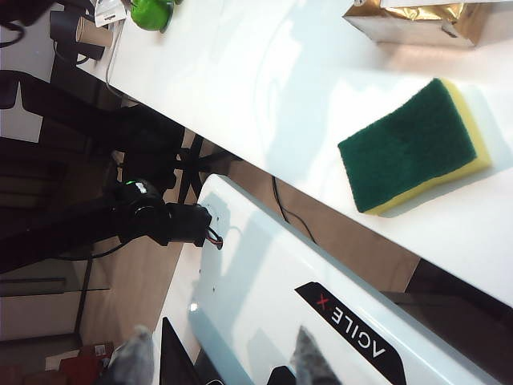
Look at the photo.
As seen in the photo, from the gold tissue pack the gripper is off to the left.
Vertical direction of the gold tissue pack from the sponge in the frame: up
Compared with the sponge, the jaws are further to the left in the image.
